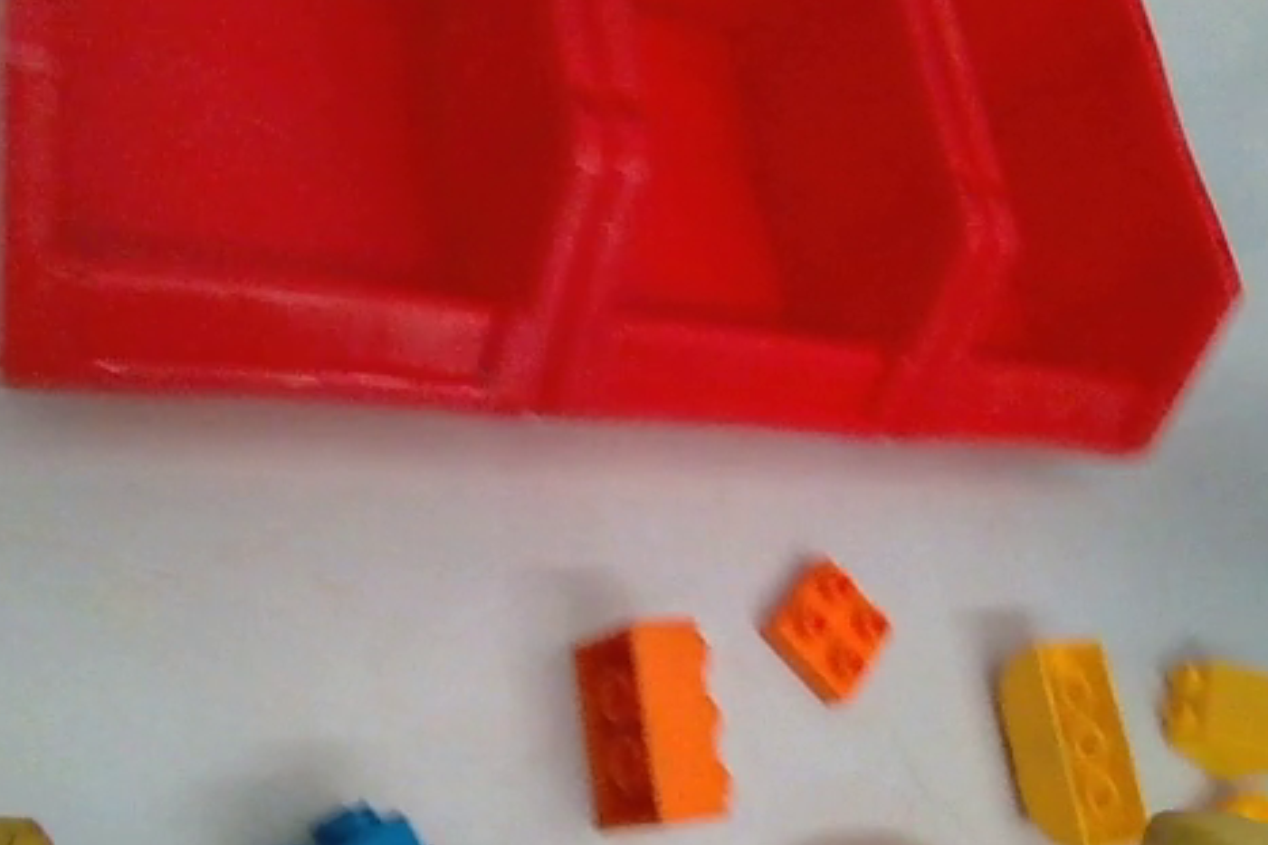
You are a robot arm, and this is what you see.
grip width for the small orange lego @ [826, 626] (centimetres) = 3.3
which farther the orange brick @ [650, 718] vs the small orange lego @ [826, 626] = small orange lego
